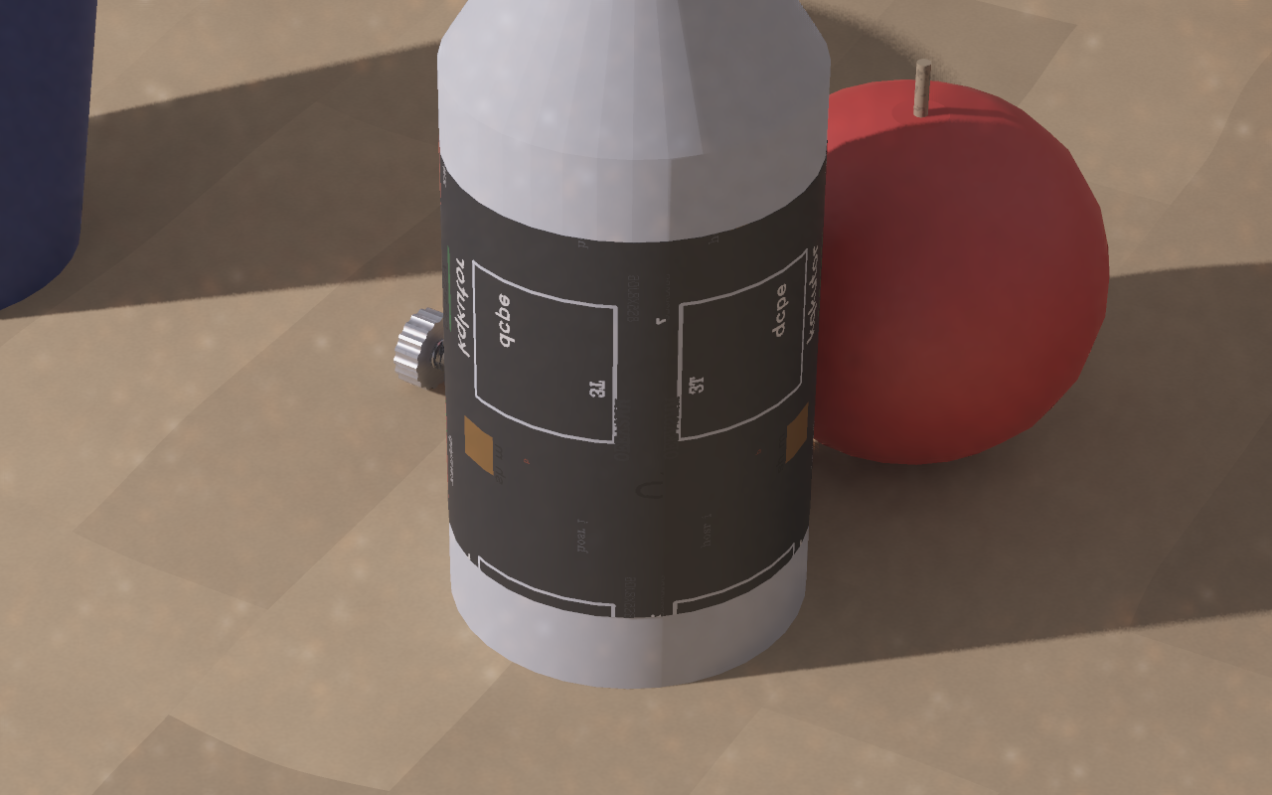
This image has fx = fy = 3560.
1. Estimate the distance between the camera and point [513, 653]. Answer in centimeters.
Relative to the camera, point [513, 653] sits at a depth of 59.1 centimetres.
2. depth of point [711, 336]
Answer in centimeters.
Looking through the camera, point [711, 336] is about 54.9 centimetres away.
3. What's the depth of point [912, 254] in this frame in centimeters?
The picture puts point [912, 254] at a depth of 59.7 centimetres.
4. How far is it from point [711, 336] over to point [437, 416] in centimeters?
Point [711, 336] and point [437, 416] sit about 11.2 centimetres from each other.
